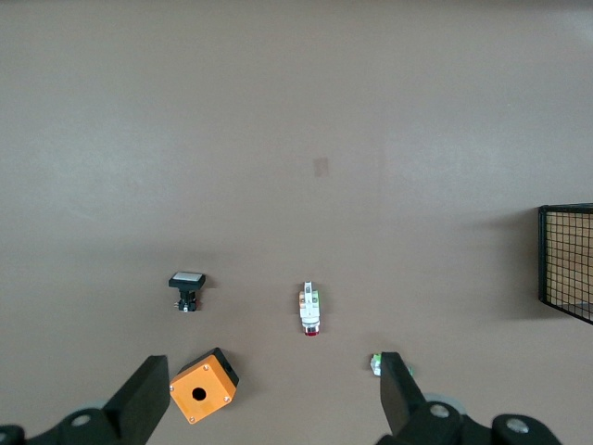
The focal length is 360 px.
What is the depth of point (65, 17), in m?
0.561
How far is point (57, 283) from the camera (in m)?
0.598
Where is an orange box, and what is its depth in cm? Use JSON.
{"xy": [205, 385], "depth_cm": 54.0}
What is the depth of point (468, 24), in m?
0.548
